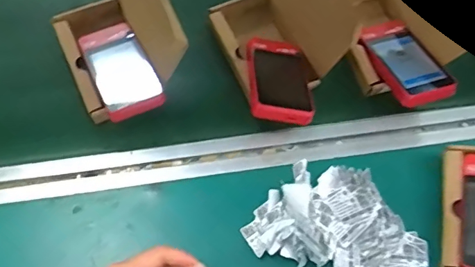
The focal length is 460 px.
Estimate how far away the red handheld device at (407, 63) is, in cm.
52.9
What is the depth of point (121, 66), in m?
0.50
